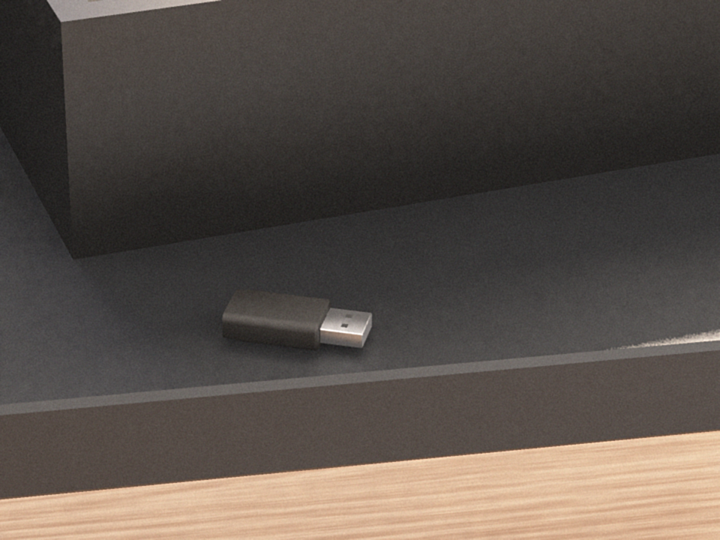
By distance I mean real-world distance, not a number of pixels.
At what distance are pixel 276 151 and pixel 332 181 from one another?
2.2 cm

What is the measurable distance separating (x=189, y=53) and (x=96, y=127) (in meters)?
0.033

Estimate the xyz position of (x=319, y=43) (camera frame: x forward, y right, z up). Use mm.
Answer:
(758, -12, 65)

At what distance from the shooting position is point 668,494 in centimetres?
197.6

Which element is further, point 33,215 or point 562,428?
point 33,215

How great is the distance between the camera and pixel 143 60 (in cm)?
74.1

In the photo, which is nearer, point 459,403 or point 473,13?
point 459,403

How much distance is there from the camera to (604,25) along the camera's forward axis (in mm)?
789

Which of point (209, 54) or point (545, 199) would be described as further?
point (545, 199)

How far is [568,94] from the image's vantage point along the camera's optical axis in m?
0.796

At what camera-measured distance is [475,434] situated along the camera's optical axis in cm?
72.6

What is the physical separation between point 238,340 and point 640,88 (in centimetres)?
16.2

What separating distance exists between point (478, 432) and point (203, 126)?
12.0 cm

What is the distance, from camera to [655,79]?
805 mm

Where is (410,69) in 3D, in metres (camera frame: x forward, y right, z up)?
(0.773, 0.015, 0.059)

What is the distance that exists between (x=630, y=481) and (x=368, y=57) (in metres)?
1.261

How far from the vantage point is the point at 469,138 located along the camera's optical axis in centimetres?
79.1

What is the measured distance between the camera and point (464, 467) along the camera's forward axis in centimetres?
200.5

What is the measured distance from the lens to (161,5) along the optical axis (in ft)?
2.418

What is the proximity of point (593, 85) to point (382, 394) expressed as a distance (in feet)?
0.455

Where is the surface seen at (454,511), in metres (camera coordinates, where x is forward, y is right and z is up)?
(1.955, 0.070, -0.178)
